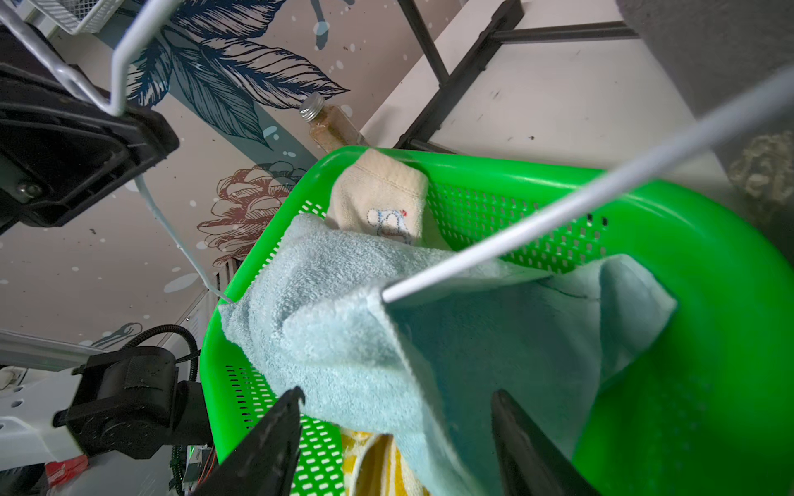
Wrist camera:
Left/right direction to push the basket @ <690, 429> to the yellow-striped towel @ <379, 474>: left.
Along the camera's depth axis, the yellow-striped towel @ <379, 474> relative to the basket @ <690, 429> is farther.
